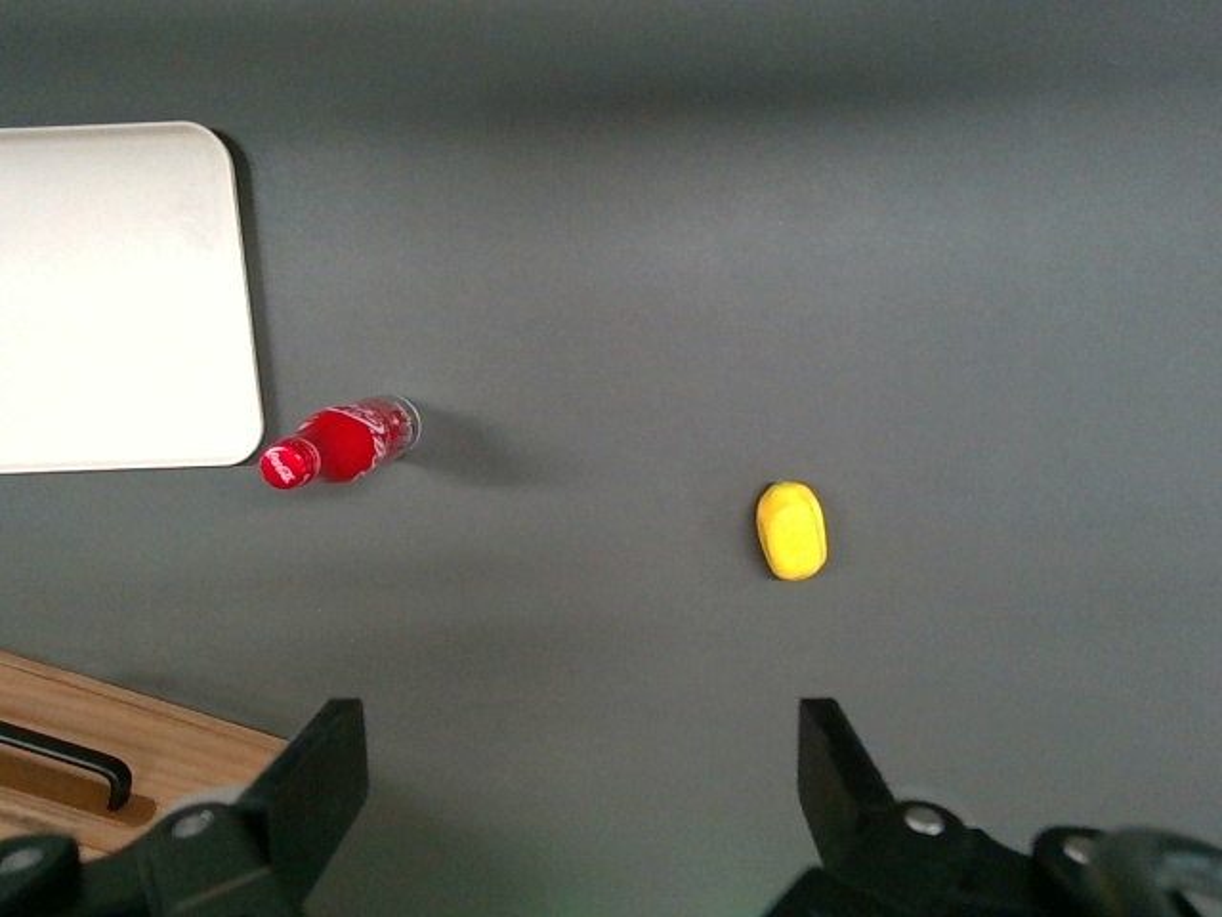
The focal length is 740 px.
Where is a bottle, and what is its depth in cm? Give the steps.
Position in the image: (346, 440)
Edge pixels: (323, 409), (357, 476)
Size in the image = sqrt((357 - 323)**2 + (476 - 409)**2) = 75 px
Real size ~ 5.0 cm
Distance = focal length * real size / size in the image = 740 * 5.0 / 75 = 49.3 cm
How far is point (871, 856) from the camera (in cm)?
8.9
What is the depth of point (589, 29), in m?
0.549
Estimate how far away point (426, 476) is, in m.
0.609
